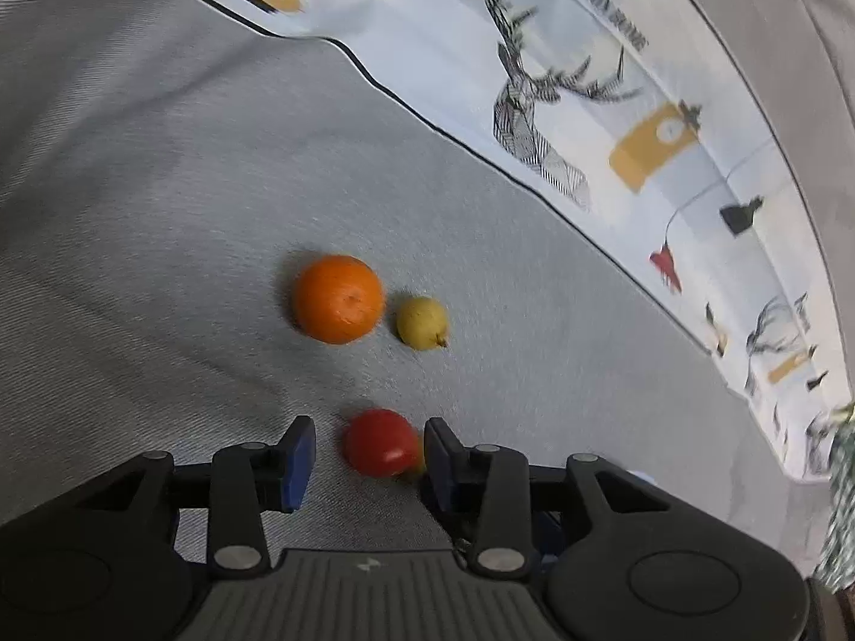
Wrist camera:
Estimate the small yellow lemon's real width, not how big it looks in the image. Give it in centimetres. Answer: About 2.6 cm.
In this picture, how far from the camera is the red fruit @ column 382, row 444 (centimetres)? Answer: About 18.6 cm from the camera.
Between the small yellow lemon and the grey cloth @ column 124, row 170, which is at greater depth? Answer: The small yellow lemon, I'd say.
